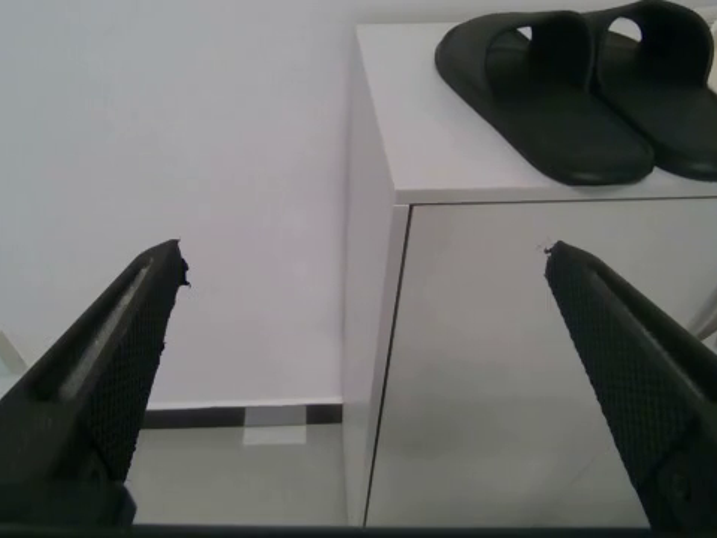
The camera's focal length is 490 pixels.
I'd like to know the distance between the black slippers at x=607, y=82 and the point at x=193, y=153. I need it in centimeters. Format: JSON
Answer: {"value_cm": 34.3}
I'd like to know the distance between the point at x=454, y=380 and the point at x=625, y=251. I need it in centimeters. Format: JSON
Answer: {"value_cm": 13.1}
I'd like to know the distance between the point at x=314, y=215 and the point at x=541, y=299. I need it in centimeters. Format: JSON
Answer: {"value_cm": 29.1}
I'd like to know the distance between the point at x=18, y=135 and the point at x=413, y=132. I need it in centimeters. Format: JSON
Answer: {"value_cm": 38.0}
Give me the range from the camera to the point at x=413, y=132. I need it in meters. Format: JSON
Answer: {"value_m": 0.252}
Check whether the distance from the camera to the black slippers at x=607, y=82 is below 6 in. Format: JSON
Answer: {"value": false}
